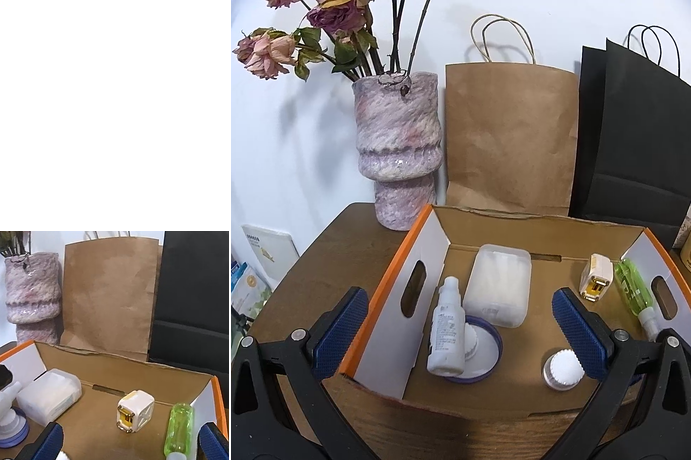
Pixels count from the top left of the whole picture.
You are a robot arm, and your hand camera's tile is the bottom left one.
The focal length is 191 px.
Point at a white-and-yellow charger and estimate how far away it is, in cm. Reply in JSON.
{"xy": [134, 411], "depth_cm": 22.8}
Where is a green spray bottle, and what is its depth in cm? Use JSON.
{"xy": [177, 439], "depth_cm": 20.4}
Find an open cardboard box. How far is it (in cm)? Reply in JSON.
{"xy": [122, 361], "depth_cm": 29.1}
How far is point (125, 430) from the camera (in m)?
0.25
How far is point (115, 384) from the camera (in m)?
0.32
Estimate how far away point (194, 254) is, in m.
0.23
